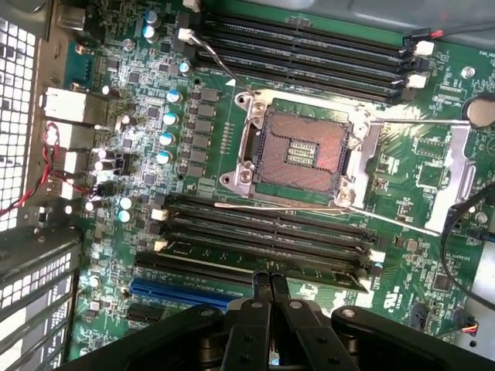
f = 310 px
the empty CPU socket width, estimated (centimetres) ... 5.8
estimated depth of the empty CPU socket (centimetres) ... 20.9
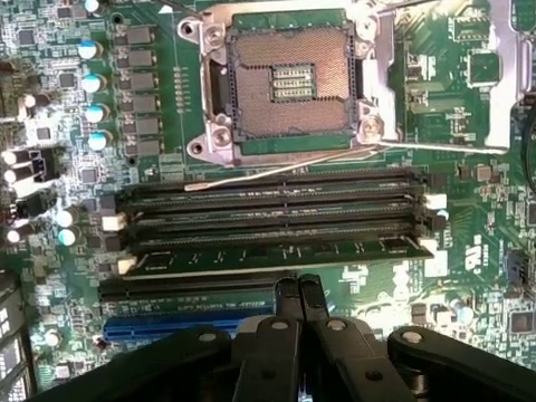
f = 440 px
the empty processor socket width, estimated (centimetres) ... 5.6
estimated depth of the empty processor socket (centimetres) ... 20.6
